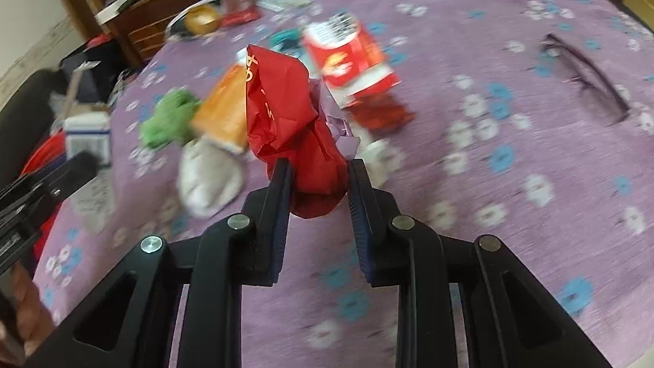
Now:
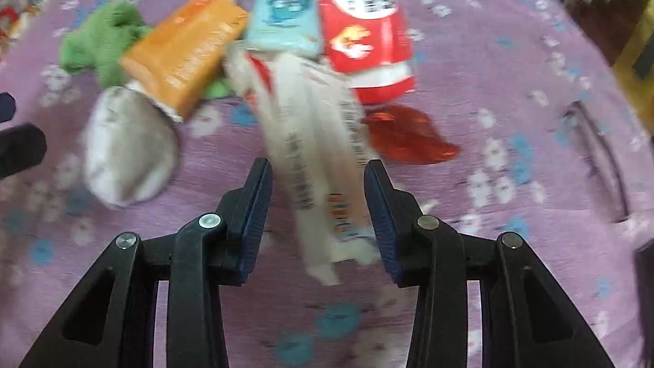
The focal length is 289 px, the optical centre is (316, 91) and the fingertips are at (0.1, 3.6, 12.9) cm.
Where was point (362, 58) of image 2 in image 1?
[347, 73]
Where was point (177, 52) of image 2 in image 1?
[226, 108]
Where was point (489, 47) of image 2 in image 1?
[462, 24]
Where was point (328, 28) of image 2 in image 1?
[318, 62]
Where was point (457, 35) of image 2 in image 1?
[433, 26]
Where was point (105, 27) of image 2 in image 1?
[173, 108]
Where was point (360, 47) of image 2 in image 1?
[343, 66]
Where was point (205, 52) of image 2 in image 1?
[244, 103]
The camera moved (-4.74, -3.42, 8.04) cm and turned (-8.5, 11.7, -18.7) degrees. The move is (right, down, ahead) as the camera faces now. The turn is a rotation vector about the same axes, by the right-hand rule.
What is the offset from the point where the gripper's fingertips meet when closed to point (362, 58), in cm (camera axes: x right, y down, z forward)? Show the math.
Same point in image 1: (347, 73)
Lens distortion: small
With the camera's turn undone = (347, 73) rotated by (8.5, -11.7, 18.7) degrees = (300, 31)
Disparity in x = 300 - 362 = -62 px
Pixels from centre = 300 - 316 = -16 px
Depth = (focal length * move right - pixels from centre * move ahead) / disparity = (289 * (-4.74) - (-16) * 8.04) / (-62) = (-1369.86 - (-128.64)) / (-62) = -1241.22 / (-62) = 20.0 cm
Right of the camera = (x - centre x) * depth / focal length = (362 - 316) * 20.0 / 289 = 3.2 cm
Down from the camera = (y - centre y) * depth / focal length = (58 - 91) * 20.0 / 289 = -2.3 cm
From the fingertips = (right, down, depth) - fingertips = (3.2, -2.3, 20.0) - (0.1, 3.6, 12.9) = (3.1, -5.9, 7.1) cm
Between the fingers? no
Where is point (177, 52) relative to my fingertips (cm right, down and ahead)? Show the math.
Same point in image 1: (226, 108)
Lens distortion: too large to triangulate
Estimated depth: about 17.1 cm
Right of the camera: about -9.0 cm
Down from the camera: about -2.5 cm
From the fingertips = (right, down, depth) - fingertips = (-9.0, -2.5, 17.1) - (0.1, 3.6, 12.9) = (-9.1, -6.1, 4.2) cm
Between the fingers? no
